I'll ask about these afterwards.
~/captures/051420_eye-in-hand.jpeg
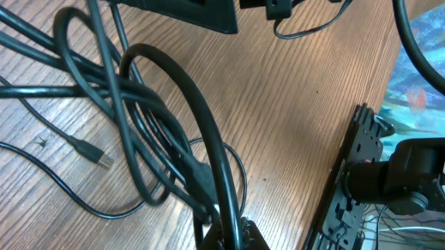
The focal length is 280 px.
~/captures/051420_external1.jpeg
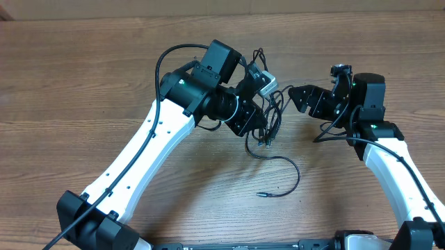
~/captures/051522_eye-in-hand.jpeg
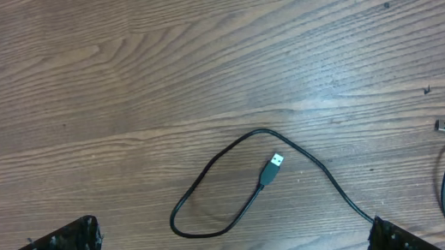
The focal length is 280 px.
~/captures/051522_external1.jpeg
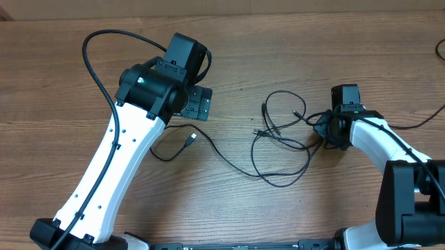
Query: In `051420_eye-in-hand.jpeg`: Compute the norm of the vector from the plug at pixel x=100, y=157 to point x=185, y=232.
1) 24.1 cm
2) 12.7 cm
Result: 2
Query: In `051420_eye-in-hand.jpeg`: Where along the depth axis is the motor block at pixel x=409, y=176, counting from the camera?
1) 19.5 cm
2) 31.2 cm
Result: 2
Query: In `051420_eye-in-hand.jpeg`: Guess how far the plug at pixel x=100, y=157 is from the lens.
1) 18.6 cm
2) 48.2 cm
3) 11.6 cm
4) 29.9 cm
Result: 4
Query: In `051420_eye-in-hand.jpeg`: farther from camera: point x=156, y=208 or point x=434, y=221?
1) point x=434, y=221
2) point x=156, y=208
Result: 1
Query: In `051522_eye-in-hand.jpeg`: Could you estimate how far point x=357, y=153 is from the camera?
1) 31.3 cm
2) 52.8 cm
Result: 1
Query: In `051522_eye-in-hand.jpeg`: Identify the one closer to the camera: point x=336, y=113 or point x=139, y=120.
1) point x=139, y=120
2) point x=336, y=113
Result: 2
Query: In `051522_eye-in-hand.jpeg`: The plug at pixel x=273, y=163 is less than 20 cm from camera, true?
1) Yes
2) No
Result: 2
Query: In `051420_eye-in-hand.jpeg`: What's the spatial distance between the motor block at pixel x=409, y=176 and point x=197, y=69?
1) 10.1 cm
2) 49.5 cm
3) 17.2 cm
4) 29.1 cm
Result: 4
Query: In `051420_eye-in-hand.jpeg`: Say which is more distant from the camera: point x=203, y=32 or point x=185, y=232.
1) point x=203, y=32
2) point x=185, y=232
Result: 1
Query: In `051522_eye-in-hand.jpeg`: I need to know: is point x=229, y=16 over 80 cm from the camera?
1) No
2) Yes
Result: 1
